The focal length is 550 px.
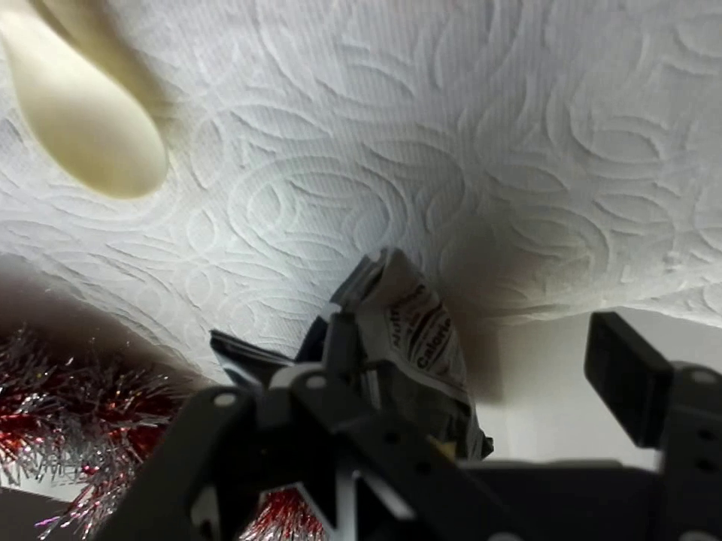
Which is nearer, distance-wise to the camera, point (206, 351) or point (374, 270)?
point (374, 270)

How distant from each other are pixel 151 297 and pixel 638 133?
0.608 feet

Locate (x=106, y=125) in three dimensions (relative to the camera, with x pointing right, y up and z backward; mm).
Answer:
(-67, 39, -149)

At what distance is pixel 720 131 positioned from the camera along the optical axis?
14.6cm

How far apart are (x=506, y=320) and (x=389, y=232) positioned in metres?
0.071

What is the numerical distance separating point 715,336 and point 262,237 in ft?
0.623

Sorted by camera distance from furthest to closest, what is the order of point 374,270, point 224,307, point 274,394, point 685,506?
point 224,307 > point 374,270 > point 274,394 > point 685,506

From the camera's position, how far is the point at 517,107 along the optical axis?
14.3cm

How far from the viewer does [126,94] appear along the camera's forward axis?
14.0 cm

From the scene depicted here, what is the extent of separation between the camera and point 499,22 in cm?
12.4

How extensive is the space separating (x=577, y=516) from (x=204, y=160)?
133 millimetres

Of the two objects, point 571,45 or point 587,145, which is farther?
point 587,145

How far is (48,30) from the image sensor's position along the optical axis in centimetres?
12.5

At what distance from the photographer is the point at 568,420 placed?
0.310m

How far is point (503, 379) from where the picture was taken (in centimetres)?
27.3

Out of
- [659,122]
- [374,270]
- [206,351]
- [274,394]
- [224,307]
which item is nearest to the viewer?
[274,394]

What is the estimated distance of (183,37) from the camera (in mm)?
133

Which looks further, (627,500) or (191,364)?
(191,364)

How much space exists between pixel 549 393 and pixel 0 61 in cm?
26.3

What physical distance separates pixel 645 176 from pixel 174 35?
0.134m

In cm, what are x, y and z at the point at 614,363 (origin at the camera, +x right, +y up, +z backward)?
(6.7, -2.5, -14.4)

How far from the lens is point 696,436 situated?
0.092m

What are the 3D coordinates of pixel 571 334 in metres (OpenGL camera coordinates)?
(0.090, -0.028, -0.234)
